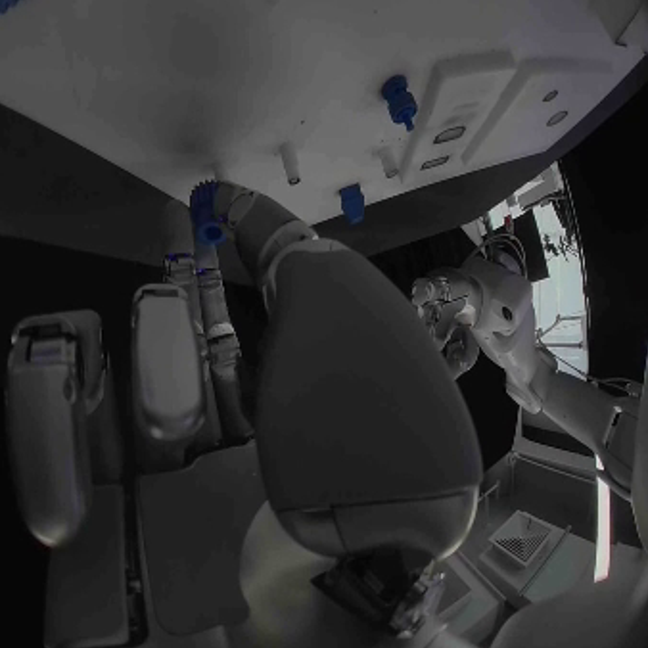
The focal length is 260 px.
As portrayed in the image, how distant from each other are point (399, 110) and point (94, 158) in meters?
0.151

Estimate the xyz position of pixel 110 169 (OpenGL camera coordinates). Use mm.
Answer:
(-107, 63, -90)

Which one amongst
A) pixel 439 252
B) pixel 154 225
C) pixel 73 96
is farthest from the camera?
pixel 439 252

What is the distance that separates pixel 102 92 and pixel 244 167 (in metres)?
0.092

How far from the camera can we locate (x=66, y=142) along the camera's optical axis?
2.36 inches

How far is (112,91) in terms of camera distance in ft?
0.178

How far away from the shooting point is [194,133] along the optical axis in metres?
0.096

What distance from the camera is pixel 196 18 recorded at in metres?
0.049

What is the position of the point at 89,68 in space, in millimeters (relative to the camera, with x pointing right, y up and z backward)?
(-73, 67, -41)

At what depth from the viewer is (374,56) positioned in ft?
0.291

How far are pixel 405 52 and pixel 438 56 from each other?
0.068 ft

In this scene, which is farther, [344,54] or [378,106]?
[378,106]

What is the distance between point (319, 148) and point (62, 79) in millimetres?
139

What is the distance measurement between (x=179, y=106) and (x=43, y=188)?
0.090m

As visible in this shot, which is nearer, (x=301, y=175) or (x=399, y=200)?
(x=301, y=175)

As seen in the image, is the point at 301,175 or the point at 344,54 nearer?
the point at 344,54

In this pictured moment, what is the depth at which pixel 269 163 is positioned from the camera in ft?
0.477

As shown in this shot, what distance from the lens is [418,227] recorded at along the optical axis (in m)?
0.498

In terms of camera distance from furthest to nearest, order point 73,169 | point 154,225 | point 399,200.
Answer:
point 399,200
point 154,225
point 73,169

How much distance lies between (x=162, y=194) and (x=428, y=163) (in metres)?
0.206

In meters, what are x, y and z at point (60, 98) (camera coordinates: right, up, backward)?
(-0.090, 0.064, -0.042)

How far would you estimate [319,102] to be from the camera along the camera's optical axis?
0.354ft

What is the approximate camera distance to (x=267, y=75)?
3.24 inches
